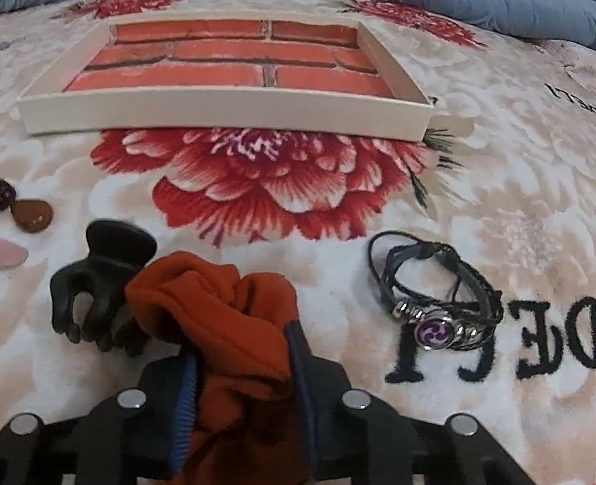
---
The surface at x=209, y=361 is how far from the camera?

The surface at x=209, y=361 sits about 10.0cm away.

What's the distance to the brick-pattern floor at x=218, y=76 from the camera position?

About 31.4cm from the camera.

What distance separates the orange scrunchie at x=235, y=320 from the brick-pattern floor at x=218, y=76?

Straight line: 28.1cm.

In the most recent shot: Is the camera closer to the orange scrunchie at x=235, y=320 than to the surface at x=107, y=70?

Yes.

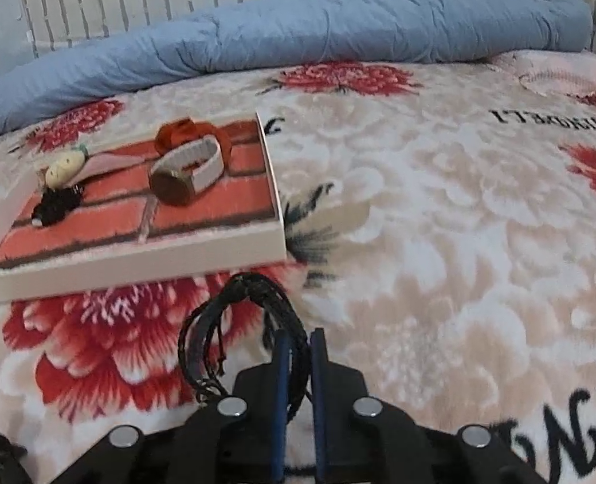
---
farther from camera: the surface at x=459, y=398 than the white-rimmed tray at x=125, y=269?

No.

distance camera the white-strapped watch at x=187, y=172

Somewhere near 30.3cm.

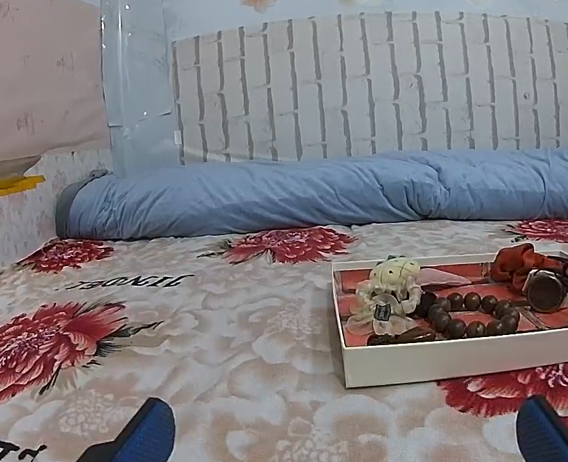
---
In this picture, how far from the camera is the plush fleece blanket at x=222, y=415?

I'd estimate 28.4cm.

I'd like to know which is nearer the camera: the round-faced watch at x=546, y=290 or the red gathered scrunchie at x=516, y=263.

The round-faced watch.

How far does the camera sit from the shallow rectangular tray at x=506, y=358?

That's 28.5cm.

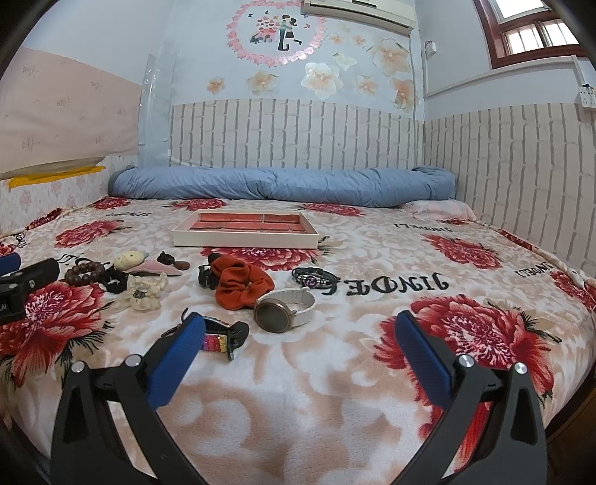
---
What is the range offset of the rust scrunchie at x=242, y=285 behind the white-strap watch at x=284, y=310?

The rust scrunchie at x=242, y=285 is 4.8cm farther back.

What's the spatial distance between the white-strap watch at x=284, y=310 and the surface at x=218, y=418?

I get 13.5cm.

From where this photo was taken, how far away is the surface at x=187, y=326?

It's roughly 9.1cm from the lens.

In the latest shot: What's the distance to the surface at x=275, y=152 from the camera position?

The surface at x=275, y=152 sits about 142.8cm away.

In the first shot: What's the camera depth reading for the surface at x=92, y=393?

It's about 12.4cm away.

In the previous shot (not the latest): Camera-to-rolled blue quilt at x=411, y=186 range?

That's 89.8cm.

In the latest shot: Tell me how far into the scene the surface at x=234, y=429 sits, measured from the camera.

I'd say 12.1cm.

